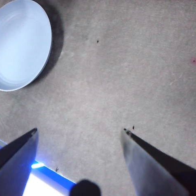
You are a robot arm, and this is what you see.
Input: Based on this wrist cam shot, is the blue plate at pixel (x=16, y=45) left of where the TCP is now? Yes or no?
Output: Yes
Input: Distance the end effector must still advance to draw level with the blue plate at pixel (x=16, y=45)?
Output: 32.4 cm
